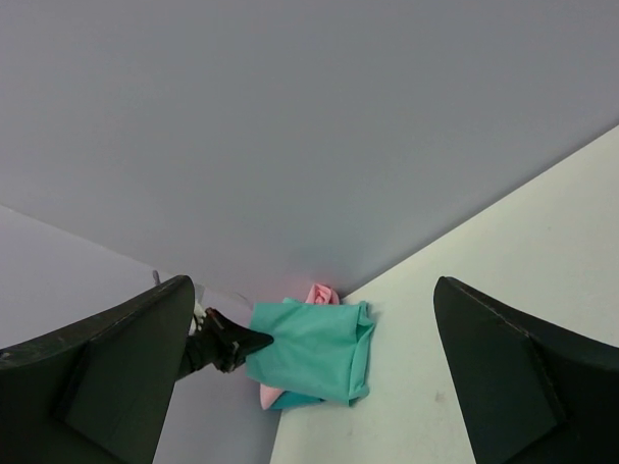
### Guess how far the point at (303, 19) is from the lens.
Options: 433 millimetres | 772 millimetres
433 millimetres

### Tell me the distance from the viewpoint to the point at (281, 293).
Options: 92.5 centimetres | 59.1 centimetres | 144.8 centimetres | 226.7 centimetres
92.5 centimetres

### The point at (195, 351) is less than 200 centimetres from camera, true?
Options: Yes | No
Yes

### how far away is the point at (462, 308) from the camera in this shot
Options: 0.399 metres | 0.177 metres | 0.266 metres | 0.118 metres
0.118 metres

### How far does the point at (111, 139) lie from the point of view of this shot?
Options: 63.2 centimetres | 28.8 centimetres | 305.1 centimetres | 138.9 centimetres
63.2 centimetres

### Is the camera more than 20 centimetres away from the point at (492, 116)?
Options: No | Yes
Yes

